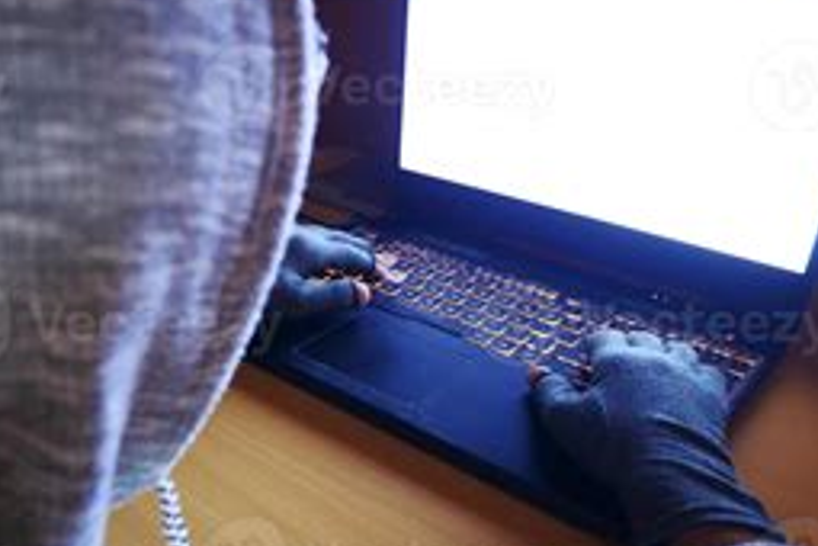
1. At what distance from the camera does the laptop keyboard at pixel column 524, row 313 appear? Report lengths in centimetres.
63 centimetres
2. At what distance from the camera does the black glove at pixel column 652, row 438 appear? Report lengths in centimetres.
48 centimetres
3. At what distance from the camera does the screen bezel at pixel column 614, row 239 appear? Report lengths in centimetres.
65 centimetres
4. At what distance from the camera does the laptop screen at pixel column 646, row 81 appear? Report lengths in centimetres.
59 centimetres
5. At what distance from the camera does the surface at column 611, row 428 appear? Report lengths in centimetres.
50 centimetres
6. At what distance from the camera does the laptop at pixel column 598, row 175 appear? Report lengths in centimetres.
64 centimetres
